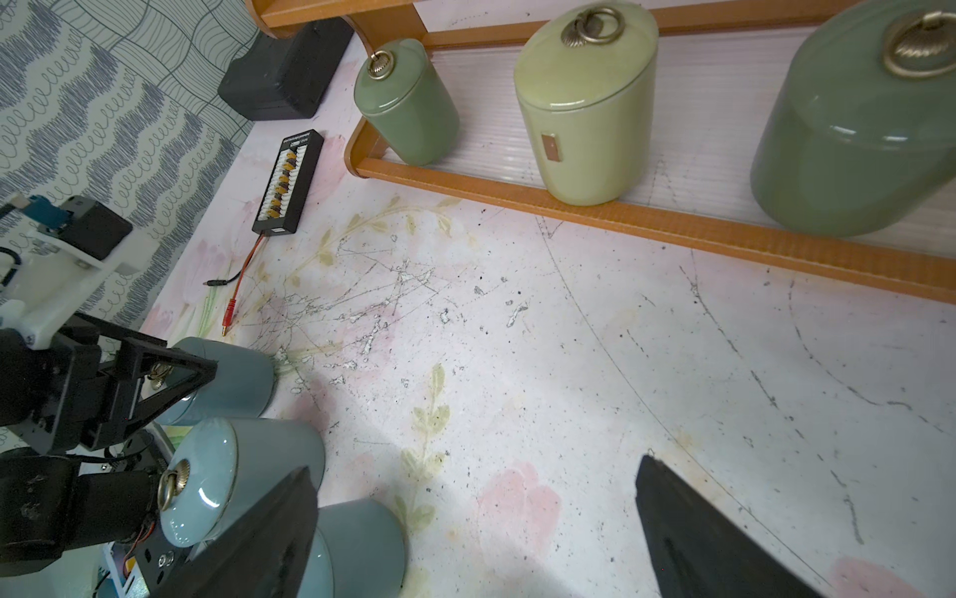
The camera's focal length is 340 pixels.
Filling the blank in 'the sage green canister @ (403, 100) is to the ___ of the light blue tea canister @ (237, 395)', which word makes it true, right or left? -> right
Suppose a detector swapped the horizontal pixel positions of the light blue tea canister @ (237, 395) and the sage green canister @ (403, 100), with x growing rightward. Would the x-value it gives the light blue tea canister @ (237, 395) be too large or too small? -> too large
